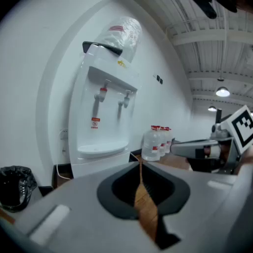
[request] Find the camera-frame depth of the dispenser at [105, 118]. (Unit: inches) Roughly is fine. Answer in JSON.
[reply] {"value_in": 12}
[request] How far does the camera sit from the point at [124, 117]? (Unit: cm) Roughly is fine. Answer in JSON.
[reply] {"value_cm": 37}
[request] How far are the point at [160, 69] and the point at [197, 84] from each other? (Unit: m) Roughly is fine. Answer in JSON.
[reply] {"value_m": 3.29}
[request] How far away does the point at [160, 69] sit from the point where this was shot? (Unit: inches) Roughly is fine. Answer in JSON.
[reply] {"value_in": 43}
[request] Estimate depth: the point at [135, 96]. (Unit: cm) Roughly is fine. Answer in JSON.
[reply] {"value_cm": 36}
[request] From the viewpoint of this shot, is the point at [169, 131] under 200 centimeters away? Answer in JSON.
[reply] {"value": true}
